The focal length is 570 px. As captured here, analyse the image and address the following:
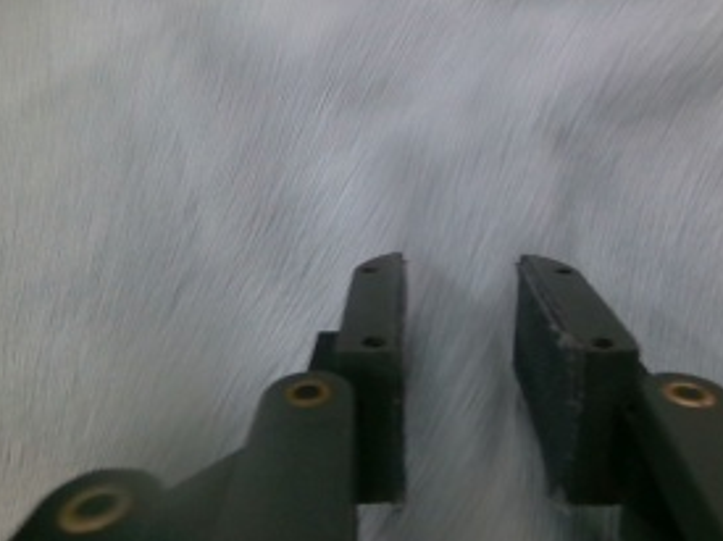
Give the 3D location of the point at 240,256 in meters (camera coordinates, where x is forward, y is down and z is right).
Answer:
(0.142, -0.004, -0.029)

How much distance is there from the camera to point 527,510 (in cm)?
9.0

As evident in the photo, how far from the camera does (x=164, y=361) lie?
135 millimetres

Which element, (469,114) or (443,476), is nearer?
(443,476)

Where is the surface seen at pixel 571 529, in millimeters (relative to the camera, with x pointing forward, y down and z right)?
(88, 41, 33)

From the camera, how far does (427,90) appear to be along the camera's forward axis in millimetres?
151

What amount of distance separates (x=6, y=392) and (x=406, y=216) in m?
0.103

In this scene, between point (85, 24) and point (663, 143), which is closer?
point (663, 143)

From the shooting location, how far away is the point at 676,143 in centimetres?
12.6

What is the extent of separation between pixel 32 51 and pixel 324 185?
120 mm

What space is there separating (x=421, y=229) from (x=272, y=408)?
2.64 inches

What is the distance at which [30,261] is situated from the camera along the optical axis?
0.162 meters

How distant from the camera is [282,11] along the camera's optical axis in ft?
0.567

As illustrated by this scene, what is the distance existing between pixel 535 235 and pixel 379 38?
0.080 meters

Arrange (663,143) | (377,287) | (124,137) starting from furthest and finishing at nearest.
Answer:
(124,137)
(663,143)
(377,287)

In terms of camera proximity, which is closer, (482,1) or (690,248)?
(690,248)

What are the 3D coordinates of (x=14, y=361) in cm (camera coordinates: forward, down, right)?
(14.6, 2.2, -8.4)

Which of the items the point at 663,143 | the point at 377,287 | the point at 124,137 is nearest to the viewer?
the point at 377,287

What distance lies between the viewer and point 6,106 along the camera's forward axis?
0.187m

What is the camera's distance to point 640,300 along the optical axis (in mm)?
107

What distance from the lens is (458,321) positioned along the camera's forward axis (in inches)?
4.37

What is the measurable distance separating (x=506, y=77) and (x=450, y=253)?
0.058 metres
